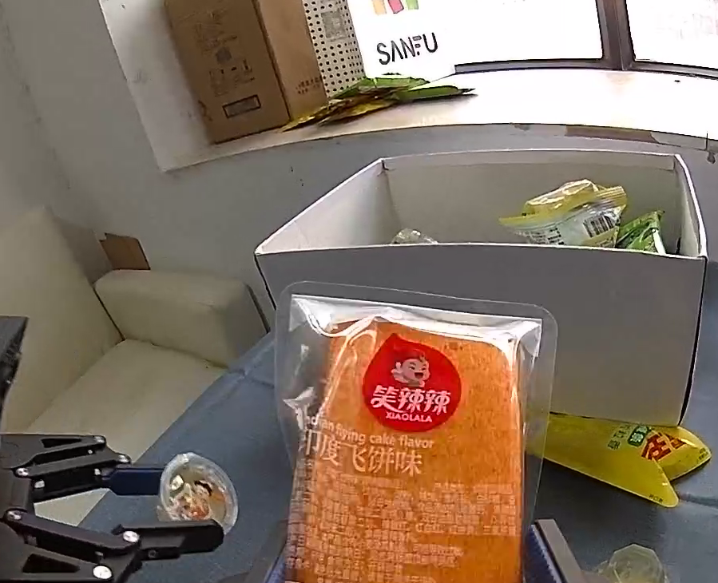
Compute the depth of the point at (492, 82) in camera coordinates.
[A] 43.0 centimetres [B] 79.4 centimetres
B
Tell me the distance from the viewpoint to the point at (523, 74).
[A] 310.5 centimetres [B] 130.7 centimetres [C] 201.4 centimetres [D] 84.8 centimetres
D
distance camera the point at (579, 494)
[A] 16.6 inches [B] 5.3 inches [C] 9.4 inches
C
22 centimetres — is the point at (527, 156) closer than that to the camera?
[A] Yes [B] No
B
